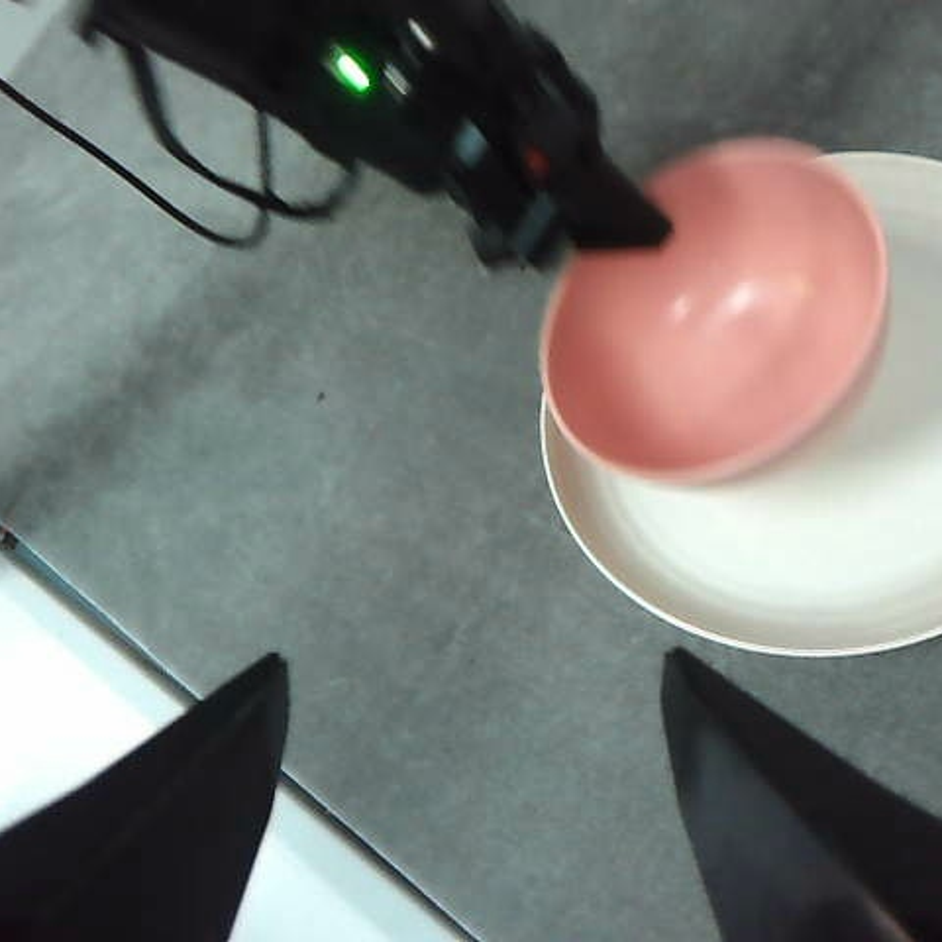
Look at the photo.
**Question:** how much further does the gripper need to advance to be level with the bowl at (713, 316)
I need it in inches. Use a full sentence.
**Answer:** Ignoring sideways offset, the bowl at (713, 316) is ahead of the fingertips along the approach axis by 9.2 inches.

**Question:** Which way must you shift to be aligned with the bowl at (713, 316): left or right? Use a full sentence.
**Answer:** In this image, the bowl at (713, 316) sits on the gripper's right.

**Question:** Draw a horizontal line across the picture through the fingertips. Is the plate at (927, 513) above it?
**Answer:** Yes.

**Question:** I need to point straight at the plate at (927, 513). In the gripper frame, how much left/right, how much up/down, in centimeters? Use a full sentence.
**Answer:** The sideways and vertical offset from the gripper's axis to the plate at (927, 513) is 16.0 centimeters right and 5.6 centimeters down.

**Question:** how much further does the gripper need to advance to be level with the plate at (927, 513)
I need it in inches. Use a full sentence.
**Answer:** In the gripper's forward direction, the gap from the tips to the plate at (927, 513) measures 7.2 inches.

